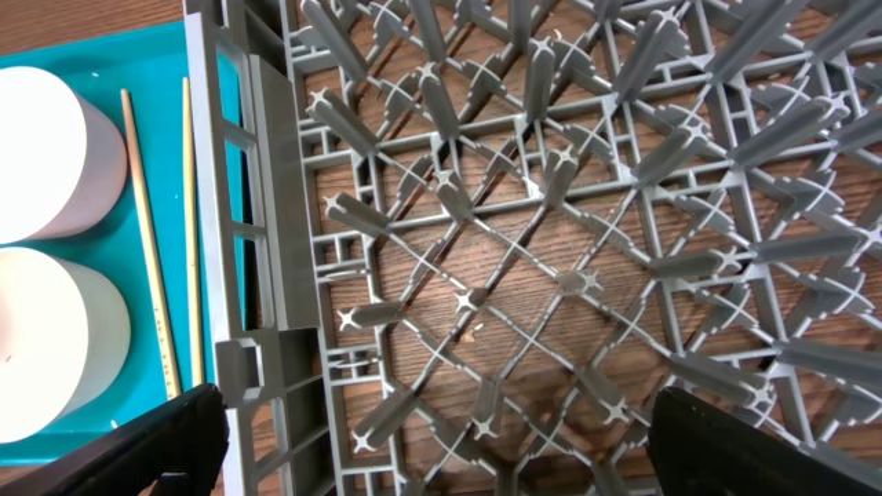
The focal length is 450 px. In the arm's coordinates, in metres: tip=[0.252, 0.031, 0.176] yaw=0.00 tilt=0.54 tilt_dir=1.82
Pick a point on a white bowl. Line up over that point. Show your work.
White bowl: pixel (62, 146)
Going straight down, the gripper lands at: (481, 331)
Gap right in the image ≈ -0.267 m
Gap up in the image ≈ 0.115 m
Image right, in the arm's axes = (cos(yaw), sin(yaw)) = (cos(0.00), sin(0.00)) = (1.000, 0.000)
Image up, in the arm's axes = (-sin(yaw), cos(yaw)) = (0.000, 1.000)
Move = gap right × image right + gap up × image up = -0.267 × (1.000, 0.000) + 0.115 × (0.000, 1.000) = (-0.267, 0.115) m
Goal = tip + move = (0.252, 0.031) + (-0.267, 0.115) = (-0.015, 0.146) m
Distance to move = √((-0.267)² + 0.115²) = 0.291 m
Already lined up (within 0.02 m)? 0.291 ≥ 0.02, so no
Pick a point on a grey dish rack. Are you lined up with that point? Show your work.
Grey dish rack: pixel (283, 365)
Going straight down, the gripper lands at: (481, 331)
Gap right in the image ≈ -0.102 m
Gap up in the image ≈ -0.016 m
Image right, in the arm's axes = (cos(yaw), sin(yaw)) = (cos(0.00), sin(0.00)) = (1.000, 0.000)
Image up, in the arm's axes = (-sin(yaw), cos(yaw)) = (0.000, 1.000)
Move = gap right × image right + gap up × image up = -0.102 × (1.000, 0.000) + (-0.016) × (0.000, 1.000) = (-0.102, -0.016) m
Goal = tip + move = (0.252, 0.031) + (-0.102, -0.016) = (0.150, 0.015) m
Distance to move = √((-0.102)² + (-0.016)²) = 0.103 m
Lined up (within 0.02 m)? 0.103 ≥ 0.02, so no
